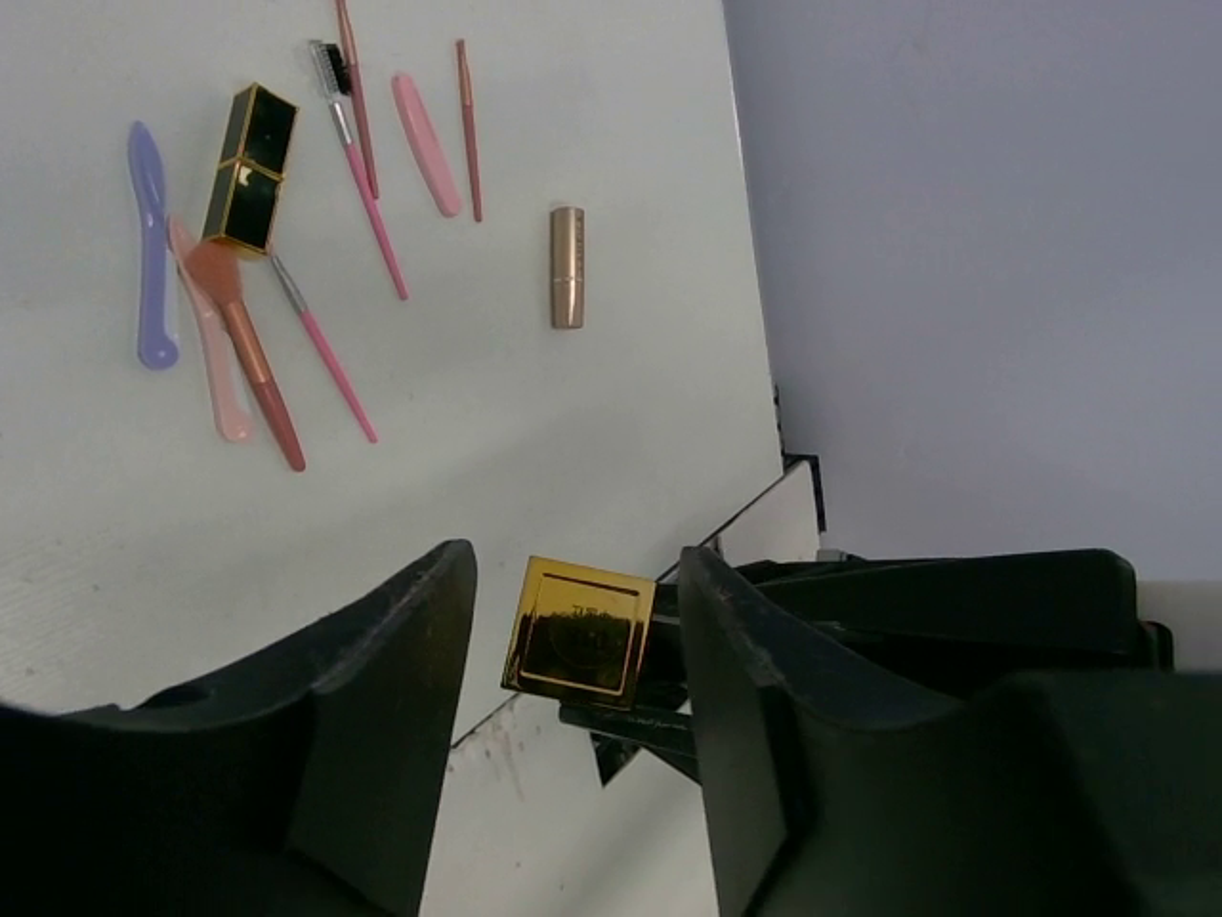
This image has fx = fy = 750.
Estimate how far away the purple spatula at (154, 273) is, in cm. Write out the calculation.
Real size ≈ 10.4 cm
Endpoints: (147, 128), (159, 368)
Size in pixels = sqrt((159 - 147)^2 + (368 - 128)^2) = 240 px
Depth = focal length * real size / size in pixels = 750 * 10.4 / 240 = 32.5 cm
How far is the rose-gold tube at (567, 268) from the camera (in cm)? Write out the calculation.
Real size ≈ 8.0 cm
Endpoints: (567, 207), (567, 329)
Size in pixels = 329 - 207 = 122 px
Depth = focal length * real size / size in pixels = 750 * 8.0 / 122 = 49.2 cm
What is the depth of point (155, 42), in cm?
32.1
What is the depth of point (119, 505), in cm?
32.6
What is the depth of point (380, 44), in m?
0.400
